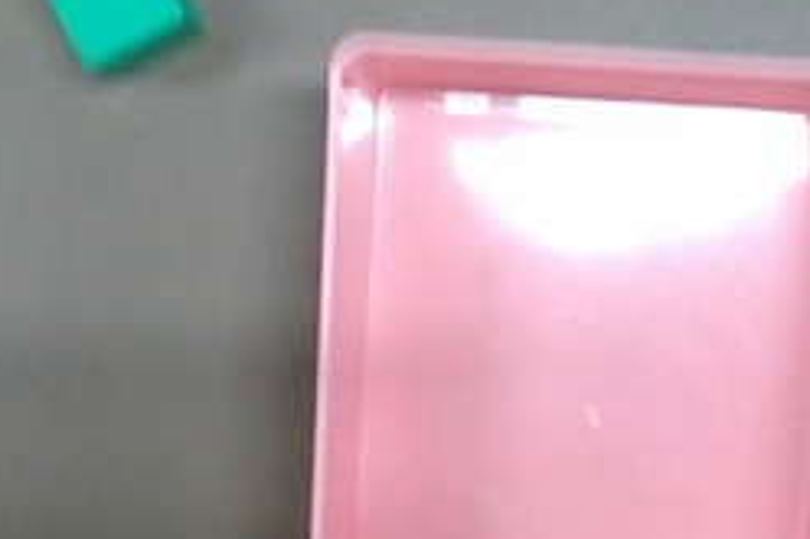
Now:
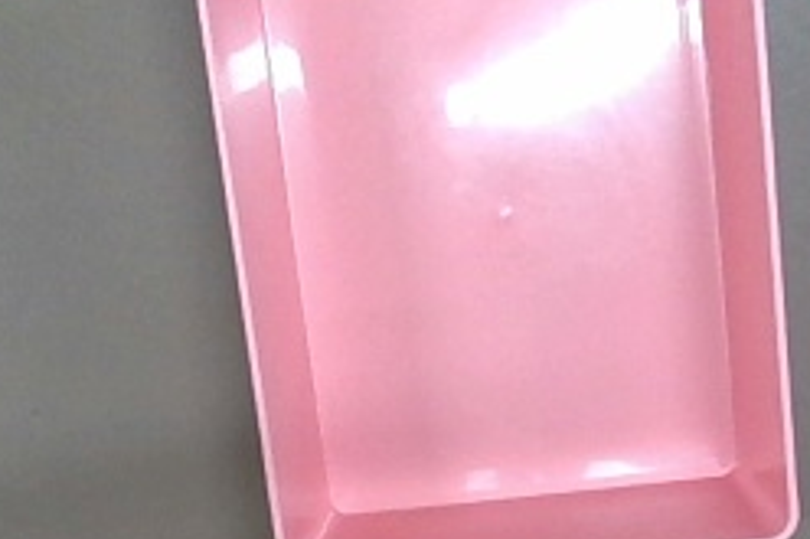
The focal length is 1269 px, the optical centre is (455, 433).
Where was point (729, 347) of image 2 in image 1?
out of view
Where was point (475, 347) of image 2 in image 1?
out of view
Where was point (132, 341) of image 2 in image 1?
[170, 481]
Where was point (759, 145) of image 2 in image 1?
out of view
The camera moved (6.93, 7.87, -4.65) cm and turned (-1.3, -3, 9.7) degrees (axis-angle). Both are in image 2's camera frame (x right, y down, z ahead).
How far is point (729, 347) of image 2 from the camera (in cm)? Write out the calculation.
In image 1: out of view, so can't triangulate
Estimated depth ≈ 65.6 cm
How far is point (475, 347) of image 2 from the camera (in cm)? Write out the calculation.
In image 1: out of view, so can't triangulate
Estimated depth ≈ 67.0 cm
